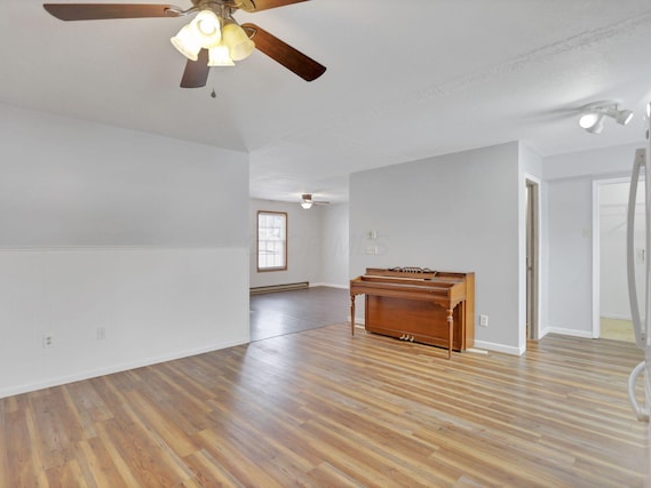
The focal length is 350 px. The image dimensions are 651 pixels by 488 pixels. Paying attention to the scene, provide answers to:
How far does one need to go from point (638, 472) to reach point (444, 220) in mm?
2896

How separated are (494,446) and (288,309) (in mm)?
4618

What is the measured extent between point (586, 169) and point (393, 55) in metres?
3.54

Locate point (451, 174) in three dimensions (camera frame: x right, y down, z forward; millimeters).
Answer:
(1533, -851, 4288)

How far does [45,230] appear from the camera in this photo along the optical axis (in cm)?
291

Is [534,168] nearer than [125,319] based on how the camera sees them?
No

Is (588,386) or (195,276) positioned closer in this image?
(588,386)

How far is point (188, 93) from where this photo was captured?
261 centimetres

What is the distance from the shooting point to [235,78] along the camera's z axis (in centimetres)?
235

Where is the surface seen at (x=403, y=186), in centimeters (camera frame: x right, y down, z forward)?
(105, -77, 474)

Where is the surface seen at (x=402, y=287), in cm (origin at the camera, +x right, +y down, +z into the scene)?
(89, 51, 407)

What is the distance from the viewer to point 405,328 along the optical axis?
434cm

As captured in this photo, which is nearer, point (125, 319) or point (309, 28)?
point (309, 28)

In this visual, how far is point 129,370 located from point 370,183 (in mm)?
3754

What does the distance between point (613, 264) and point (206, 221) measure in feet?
20.1

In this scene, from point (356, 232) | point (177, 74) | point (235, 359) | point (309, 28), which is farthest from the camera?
point (356, 232)

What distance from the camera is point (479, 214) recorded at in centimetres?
405

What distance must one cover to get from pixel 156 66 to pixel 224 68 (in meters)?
0.45

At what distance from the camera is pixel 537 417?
2.45 m

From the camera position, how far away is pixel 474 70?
7.54ft

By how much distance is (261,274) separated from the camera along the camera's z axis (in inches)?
338

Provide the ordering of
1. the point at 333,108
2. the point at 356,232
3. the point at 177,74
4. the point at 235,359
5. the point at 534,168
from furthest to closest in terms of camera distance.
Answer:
the point at 356,232
the point at 534,168
the point at 235,359
the point at 333,108
the point at 177,74

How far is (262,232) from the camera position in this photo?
8.69 m
